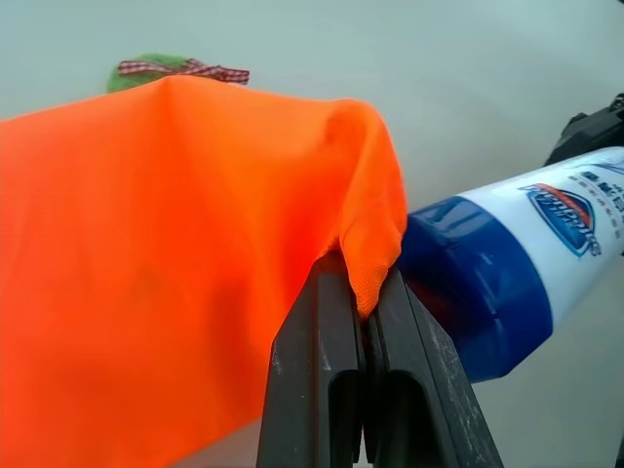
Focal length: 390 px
the point at x=403, y=216 / the point at x=284, y=326 distance (centimeters) ... 3.9
farther from camera (the point at x=603, y=121 vs the point at x=403, y=216) ... point at x=603, y=121
less depth (the point at x=489, y=227 vs the point at x=284, y=326) ... point at x=284, y=326
the point at x=479, y=334-the point at x=590, y=167 closer to camera ... point at x=479, y=334
the point at x=537, y=321 z-depth (centimeters) ... 9.9
the point at x=479, y=334 / the point at x=489, y=227 distance (centimeters) ... 2.8
direct distance the point at x=537, y=321–the point at x=590, y=167 (centimeters) ... 7.7
